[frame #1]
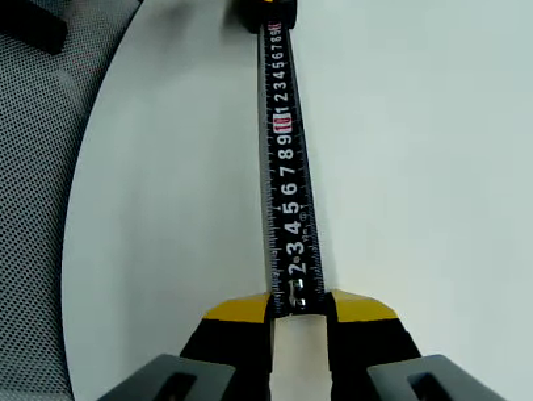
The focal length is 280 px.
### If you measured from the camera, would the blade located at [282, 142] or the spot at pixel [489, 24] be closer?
blade located at [282, 142]

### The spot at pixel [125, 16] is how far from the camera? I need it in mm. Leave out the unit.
257

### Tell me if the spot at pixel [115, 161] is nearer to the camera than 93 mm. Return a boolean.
False

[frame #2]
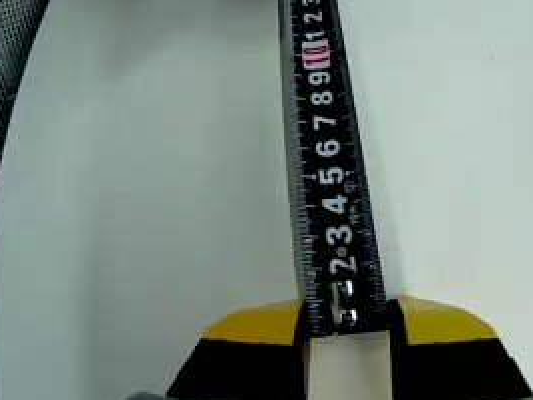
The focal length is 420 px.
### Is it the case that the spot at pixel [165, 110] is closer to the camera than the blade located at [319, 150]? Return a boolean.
False

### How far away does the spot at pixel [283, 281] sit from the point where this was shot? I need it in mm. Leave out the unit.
145

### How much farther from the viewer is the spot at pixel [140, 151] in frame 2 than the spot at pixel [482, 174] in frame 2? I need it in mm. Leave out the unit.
36

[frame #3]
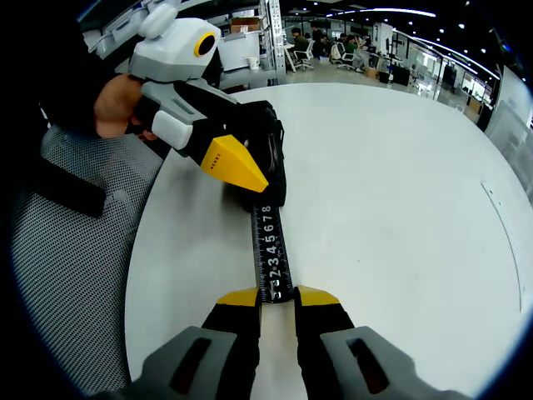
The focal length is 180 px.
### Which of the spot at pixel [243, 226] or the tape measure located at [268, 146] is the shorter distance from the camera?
tape measure located at [268, 146]

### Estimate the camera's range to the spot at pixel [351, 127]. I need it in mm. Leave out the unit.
251

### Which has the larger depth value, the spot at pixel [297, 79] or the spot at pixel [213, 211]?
spot at pixel [297, 79]

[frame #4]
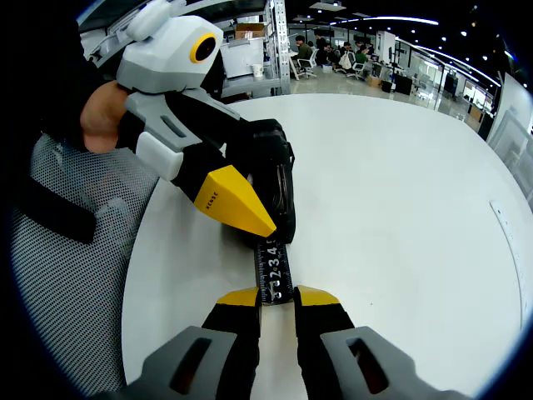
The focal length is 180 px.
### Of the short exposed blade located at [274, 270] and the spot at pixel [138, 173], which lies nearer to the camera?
short exposed blade located at [274, 270]

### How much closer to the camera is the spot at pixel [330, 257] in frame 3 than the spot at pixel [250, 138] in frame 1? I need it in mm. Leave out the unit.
31

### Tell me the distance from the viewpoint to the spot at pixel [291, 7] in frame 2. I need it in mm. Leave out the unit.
163

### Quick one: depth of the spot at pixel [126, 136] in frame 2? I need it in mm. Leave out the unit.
178

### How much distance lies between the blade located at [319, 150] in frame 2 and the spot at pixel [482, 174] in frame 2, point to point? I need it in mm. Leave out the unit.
60

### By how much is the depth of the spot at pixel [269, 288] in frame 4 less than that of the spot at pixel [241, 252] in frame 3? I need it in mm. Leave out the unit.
37

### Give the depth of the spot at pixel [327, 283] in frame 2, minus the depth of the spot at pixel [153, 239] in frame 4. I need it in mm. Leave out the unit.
-38

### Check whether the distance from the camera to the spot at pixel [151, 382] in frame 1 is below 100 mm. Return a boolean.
True

